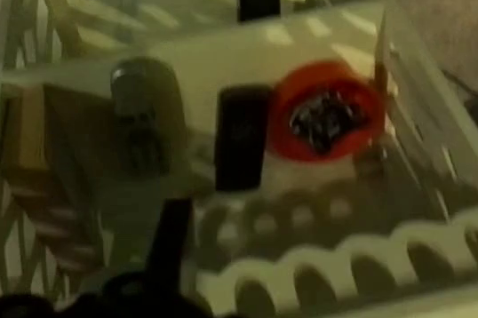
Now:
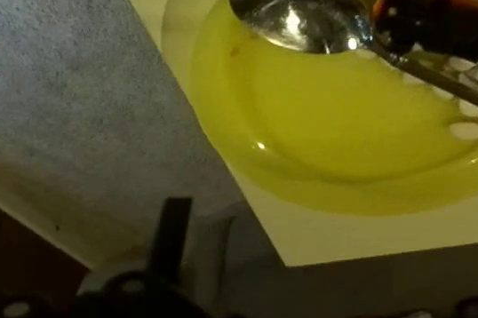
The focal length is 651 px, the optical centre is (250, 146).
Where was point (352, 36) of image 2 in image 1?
out of view
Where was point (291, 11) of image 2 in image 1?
out of view
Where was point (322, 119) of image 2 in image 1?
out of view
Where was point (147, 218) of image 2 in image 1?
out of view
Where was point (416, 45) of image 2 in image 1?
out of view
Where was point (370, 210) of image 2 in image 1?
out of view
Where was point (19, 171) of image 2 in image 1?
out of view
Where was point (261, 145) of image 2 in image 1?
out of view
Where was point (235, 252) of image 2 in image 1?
out of view
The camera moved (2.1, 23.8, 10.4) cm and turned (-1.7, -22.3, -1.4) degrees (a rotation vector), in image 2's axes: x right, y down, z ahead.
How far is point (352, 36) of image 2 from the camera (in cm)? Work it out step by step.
In image 1: out of view, so can't triangulate
Estimated depth: about 30.0 cm
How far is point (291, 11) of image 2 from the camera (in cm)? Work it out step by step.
In image 1: out of view, so can't triangulate
Estimated depth: about 29.4 cm
